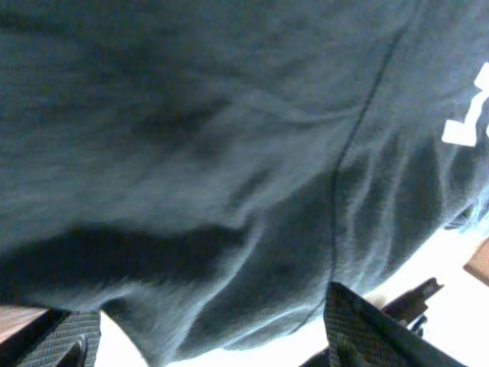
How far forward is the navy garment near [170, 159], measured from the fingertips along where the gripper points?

7 mm

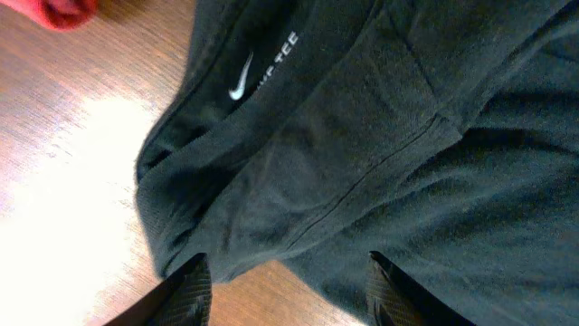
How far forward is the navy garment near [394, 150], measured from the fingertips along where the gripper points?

21 mm

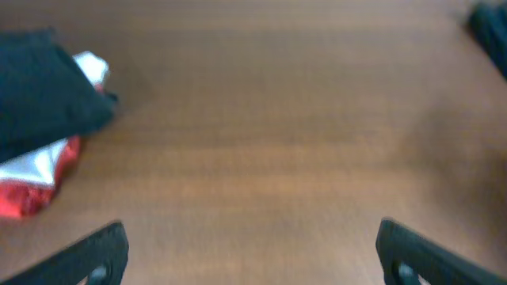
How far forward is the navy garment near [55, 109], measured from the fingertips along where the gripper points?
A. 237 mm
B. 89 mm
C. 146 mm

A. 237 mm

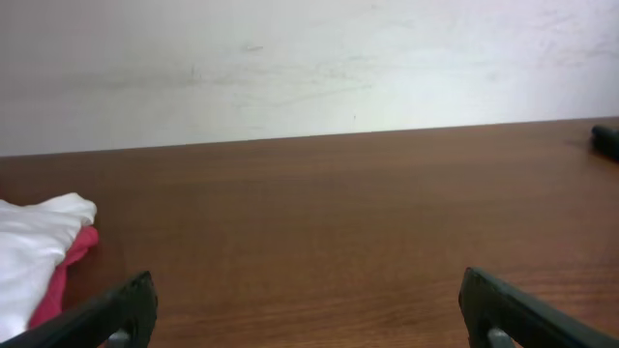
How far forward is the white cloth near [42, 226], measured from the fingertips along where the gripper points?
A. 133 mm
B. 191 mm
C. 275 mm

B. 191 mm

